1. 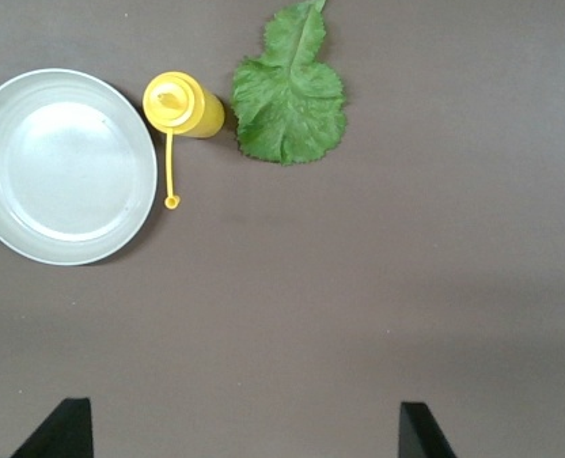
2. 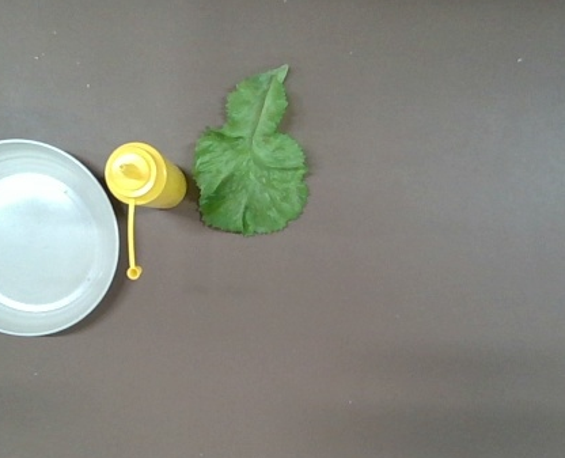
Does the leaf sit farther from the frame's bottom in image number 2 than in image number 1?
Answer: no
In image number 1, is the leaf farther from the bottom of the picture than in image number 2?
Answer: yes
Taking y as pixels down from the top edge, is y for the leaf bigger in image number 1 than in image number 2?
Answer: no
